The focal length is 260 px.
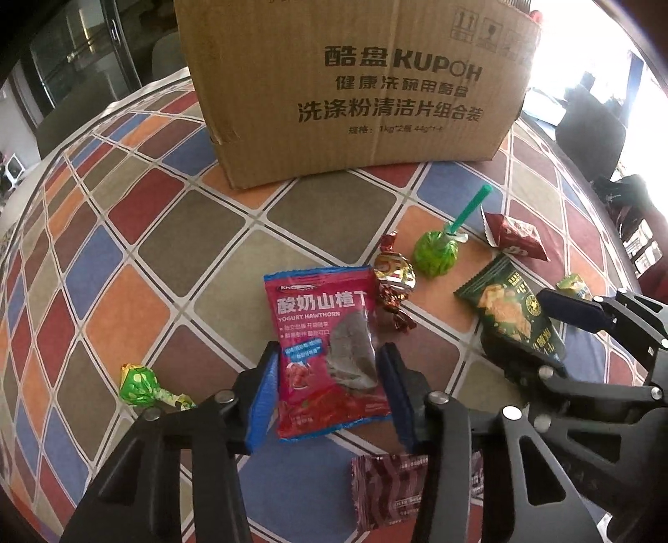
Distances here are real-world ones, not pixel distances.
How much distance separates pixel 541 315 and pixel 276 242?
17.2cm

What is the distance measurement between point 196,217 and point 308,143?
0.302 feet

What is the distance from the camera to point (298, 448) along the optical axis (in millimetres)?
105

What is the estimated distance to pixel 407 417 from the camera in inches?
2.83

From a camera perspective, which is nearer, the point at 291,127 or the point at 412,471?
the point at 412,471

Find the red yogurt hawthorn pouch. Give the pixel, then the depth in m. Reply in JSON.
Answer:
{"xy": [329, 355], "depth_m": 0.112}

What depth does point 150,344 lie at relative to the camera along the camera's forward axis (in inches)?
4.82

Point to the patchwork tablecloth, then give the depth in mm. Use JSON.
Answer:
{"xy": [125, 250], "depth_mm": 149}

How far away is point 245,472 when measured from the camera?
98 mm

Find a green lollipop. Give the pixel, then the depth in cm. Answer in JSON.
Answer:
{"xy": [434, 250], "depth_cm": 12.4}

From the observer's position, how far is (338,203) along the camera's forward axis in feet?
0.53

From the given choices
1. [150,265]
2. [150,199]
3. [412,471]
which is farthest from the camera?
[150,199]

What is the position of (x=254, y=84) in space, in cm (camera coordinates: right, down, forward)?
(-3.7, -9.8, 9.4)

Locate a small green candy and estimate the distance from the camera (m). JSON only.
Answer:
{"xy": [138, 384], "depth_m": 0.094}

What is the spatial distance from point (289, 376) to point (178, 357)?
0.07 m

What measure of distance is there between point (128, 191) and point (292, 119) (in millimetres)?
179

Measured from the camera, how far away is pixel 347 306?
4.72 inches

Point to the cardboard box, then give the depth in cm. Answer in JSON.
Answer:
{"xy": [355, 84], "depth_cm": 10.7}

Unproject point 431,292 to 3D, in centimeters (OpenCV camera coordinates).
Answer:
(5.7, 0.5, 13.8)

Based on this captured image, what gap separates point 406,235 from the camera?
6.03 inches

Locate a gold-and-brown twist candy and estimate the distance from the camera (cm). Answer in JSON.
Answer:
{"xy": [392, 284], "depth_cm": 12.2}

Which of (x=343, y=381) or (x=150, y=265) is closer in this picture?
(x=343, y=381)

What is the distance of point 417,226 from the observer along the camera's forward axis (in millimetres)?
156
